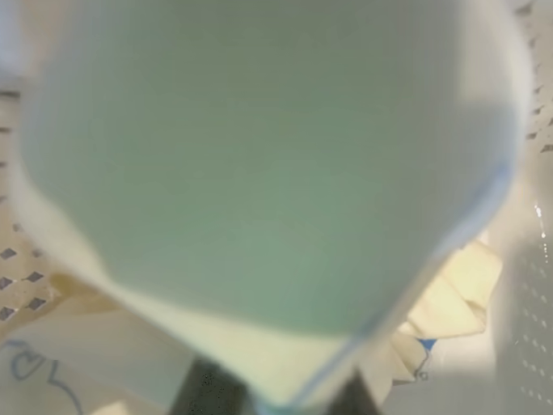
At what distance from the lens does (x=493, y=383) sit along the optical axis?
18.8 centimetres

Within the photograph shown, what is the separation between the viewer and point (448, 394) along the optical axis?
0.189 meters

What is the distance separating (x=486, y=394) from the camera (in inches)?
7.41

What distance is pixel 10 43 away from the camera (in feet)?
0.294

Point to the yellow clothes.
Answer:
(263, 188)

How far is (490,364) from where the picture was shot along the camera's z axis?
0.623ft

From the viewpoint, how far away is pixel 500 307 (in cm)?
19.2

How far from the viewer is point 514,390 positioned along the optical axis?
182mm
